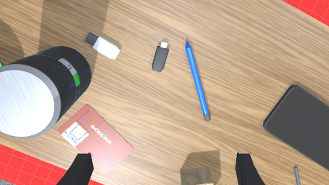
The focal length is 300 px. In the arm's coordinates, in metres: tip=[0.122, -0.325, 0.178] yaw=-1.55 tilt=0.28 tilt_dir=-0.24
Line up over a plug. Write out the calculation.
Plug: at (160, 57)
Going straight down, the gripper lands at: (163, 63)
Error right in the picture ≈ -0.004 m
Error up in the picture ≈ 0.007 m
Picture right, in the arm's axes = (cos(yaw), sin(yaw)) = (cos(-1.55), sin(-1.55)) = (0.021, -1.000)
Picture up, in the arm's axes = (-sin(yaw), cos(yaw)) = (1.000, 0.021)
Move = error right × picture right + error up × picture up = -0.004 × (0.021, -1.000) + 0.007 × (1.000, 0.021) = (0.007, 0.004) m
Target = tip + move = (0.122, -0.325) + (0.007, 0.004) = (0.129, -0.321) m
Distance to move = √(0.007² + 0.004²) = 0.008 m
Lined up before moving (within 0.02 m)? 0.008 < 0.02, so yes
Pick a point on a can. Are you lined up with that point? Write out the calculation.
Can: at (34, 91)
Going straight down, the gripper lands at: (163, 63)
Error right in the picture ≈ -0.106 m
Error up in the picture ≈ -0.001 m
Picture right, in the arm's axes = (cos(yaw), sin(yaw)) = (cos(-1.55), sin(-1.55)) = (0.021, -1.000)
Picture up, in the arm's axes = (-sin(yaw), cos(yaw)) = (1.000, 0.021)
Move = error right × picture right + error up × picture up = -0.106 × (0.021, -1.000) + (-0.001) × (1.000, 0.021) = (-0.003, 0.106) m
Target = tip + move = (0.122, -0.325) + (-0.003, 0.106) = (0.119, -0.219) m
Distance to move = √((-0.003)² + 0.106²) = 0.106 m
Lined up (within 0.02 m)? 0.106 ≥ 0.02, so no
